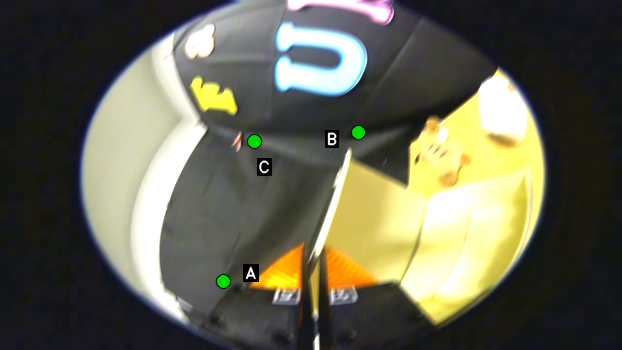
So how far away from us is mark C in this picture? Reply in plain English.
The distance from the camera to mark C comes out to 42.2 inches.
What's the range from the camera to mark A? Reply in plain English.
The distance between the lens and mark A is 30.7 inches.
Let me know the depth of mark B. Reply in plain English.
Mark B lies at roughly 28.5 inches from the camera.
